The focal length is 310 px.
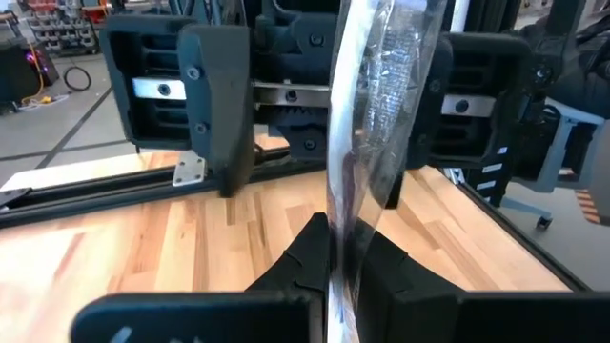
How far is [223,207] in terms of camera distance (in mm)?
490

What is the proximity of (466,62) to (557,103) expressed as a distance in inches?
45.80

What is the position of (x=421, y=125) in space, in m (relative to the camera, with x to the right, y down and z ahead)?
(0.052, -0.023, 0.141)

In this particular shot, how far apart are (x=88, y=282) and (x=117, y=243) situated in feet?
0.218

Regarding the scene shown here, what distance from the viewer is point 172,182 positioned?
533 mm

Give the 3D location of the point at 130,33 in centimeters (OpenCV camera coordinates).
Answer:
(-7.9, -6.2, 13.5)

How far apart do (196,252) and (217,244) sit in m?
0.029

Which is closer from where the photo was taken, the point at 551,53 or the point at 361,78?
the point at 361,78

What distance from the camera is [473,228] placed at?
0.419 metres

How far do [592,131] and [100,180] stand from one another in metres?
1.401

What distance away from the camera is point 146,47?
14.1 centimetres

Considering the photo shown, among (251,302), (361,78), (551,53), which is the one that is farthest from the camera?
(551,53)

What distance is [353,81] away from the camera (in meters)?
0.081

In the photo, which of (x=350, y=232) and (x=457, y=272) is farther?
(x=457, y=272)

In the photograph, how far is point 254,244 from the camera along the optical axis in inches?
16.64

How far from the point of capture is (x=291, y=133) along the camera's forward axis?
0.166 meters

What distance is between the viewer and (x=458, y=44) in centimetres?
13.2

